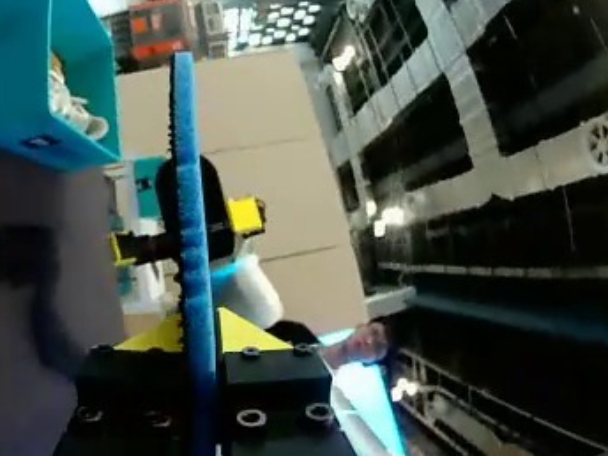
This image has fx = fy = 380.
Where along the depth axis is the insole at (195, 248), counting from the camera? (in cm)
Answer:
The depth is 8.7 cm.
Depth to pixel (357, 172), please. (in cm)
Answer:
It's 824.5 cm away.
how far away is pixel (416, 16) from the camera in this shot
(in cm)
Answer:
About 599.8 cm from the camera.
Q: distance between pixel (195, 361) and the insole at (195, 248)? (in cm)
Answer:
I'd say 2.8 cm.
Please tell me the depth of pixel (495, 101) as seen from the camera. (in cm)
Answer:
About 486.7 cm.
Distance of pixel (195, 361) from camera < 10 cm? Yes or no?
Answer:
Yes
